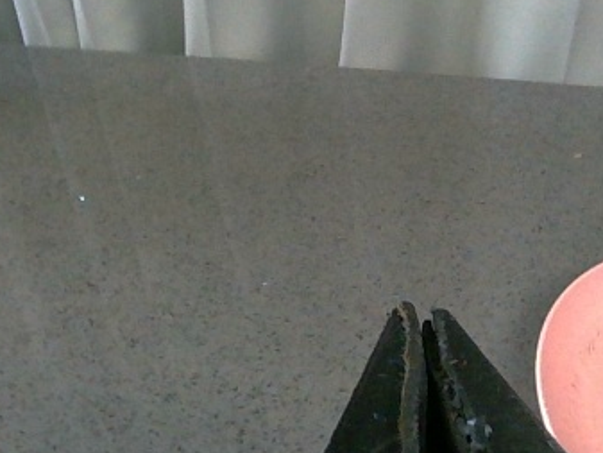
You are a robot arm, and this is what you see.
(1) Which is the far one, the point at <235, 144> or the point at <67, 301>? Reply in plain English.
Solution: Between the point at <235, 144> and the point at <67, 301>, the more distant from the lens is the point at <235, 144>.
(2) The point at <16, 240> from the point at <435, 138>, distance? Reply in plain English.
Solution: The vector from the point at <16, 240> to the point at <435, 138> has a length of 12.5 in.
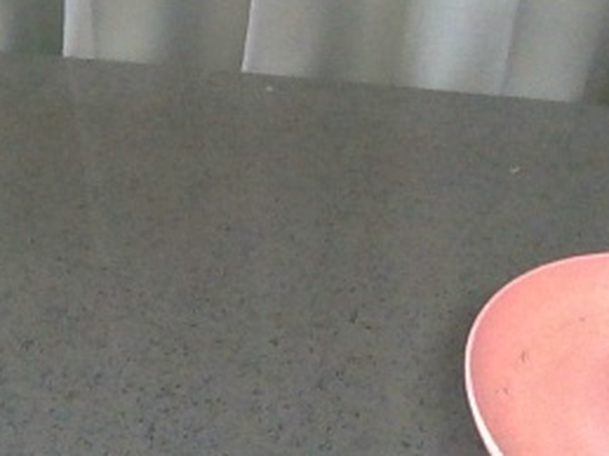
(3) Which is the far one, the point at <165, 379> or the point at <31, 43>? Reply in plain English.
Solution: Between the point at <165, 379> and the point at <31, 43>, the more distant from the lens is the point at <31, 43>.
(4) The point at <31, 43> from the point at <375, 332>, distance? Reply in plain English.
Solution: The vector from the point at <31, 43> to the point at <375, 332> has a length of 18.1 in.
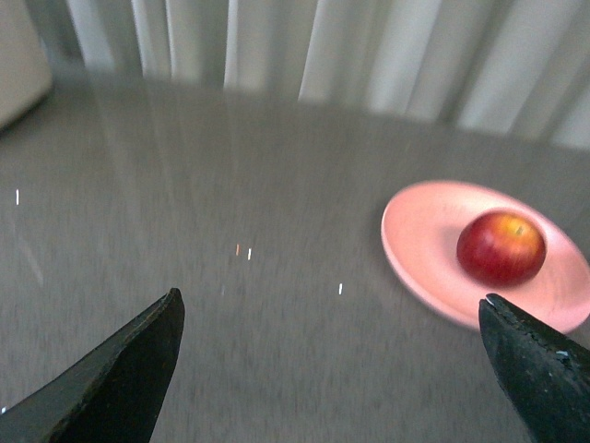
(5) Which is the far one, the point at <460, 52> or the point at <153, 207>? Reply in plain English.
Solution: Between the point at <460, 52> and the point at <153, 207>, the more distant from the lens is the point at <460, 52>.
(6) The point at <332, 323> from the point at <112, 86>, distance? Reply in plain English.
Solution: The vector from the point at <332, 323> to the point at <112, 86> has a length of 25.0 in.
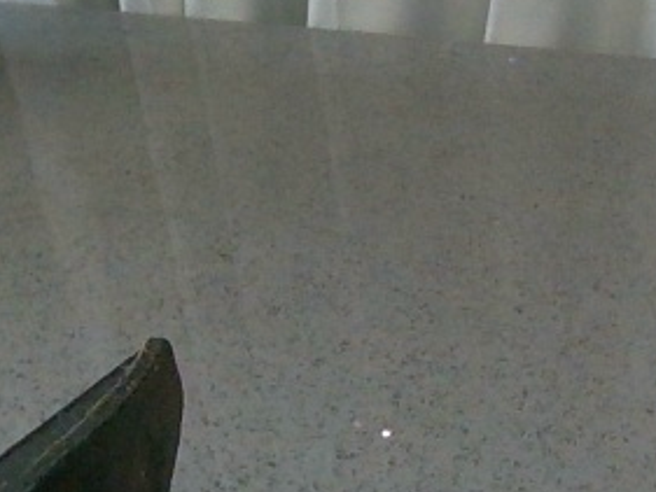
(7) Which is the far one, the point at <575, 458> or the point at <73, 1>? Reply in plain English.
Solution: Between the point at <575, 458> and the point at <73, 1>, the more distant from the lens is the point at <73, 1>.
(8) The point at <183, 336> from the point at <73, 1>, distance? Reply in plain English.
Solution: The vector from the point at <183, 336> to the point at <73, 1> has a length of 19.6 in.
